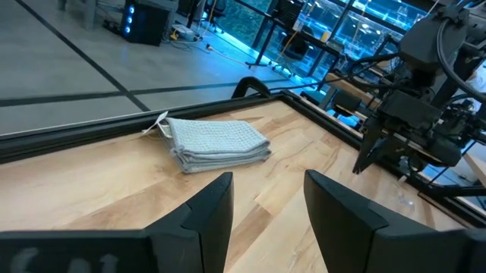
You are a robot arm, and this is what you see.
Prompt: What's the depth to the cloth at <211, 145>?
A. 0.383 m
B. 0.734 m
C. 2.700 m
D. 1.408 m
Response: A

